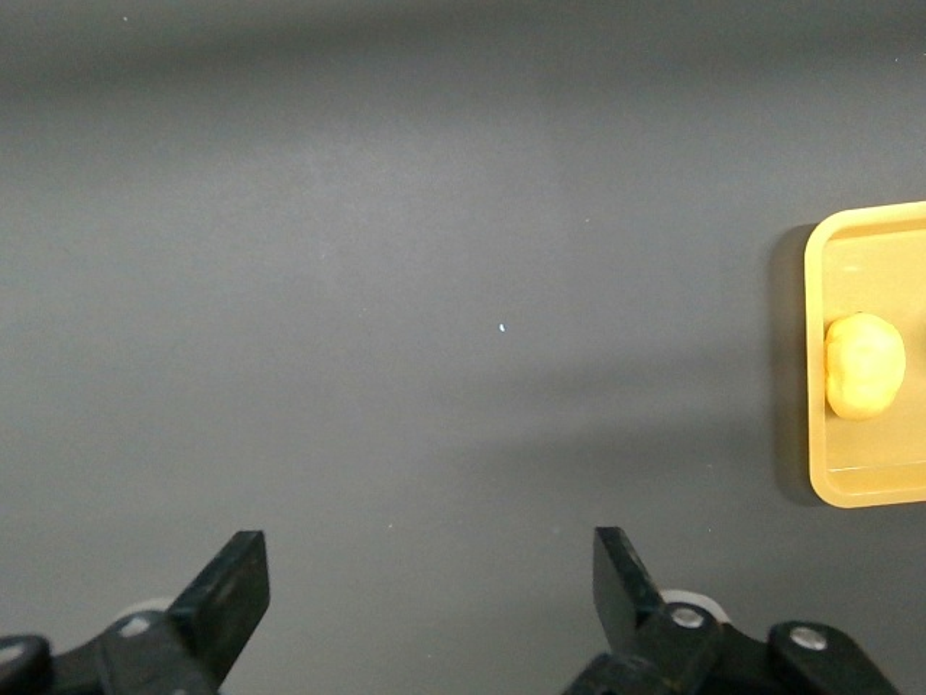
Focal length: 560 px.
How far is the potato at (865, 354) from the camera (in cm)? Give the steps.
Physical size ≈ 8.9 cm
Opposite edges: (865, 313), (865, 419)
Apparent size = 419 - 313 = 106 px
Distance from the camera = focal length * physical size / apparent size = 560 * 8.9 / 106 = 47.0 cm
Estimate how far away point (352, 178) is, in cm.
49.4
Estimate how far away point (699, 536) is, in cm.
54.2
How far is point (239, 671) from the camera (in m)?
0.574
